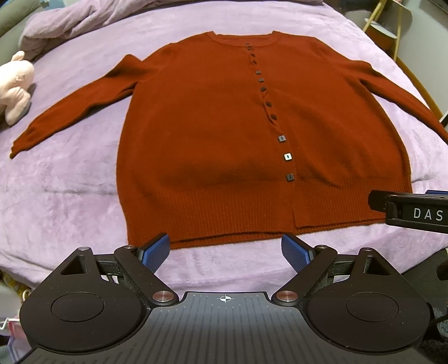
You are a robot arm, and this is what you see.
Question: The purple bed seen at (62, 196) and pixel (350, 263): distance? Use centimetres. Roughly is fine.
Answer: Just about 38 centimeters.

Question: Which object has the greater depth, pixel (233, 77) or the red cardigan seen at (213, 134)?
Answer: That's pixel (233, 77).

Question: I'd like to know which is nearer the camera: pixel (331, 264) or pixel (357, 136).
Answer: Pretty sure it's pixel (331, 264).

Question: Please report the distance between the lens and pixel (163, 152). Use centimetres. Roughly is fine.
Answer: Approximately 28 centimeters.

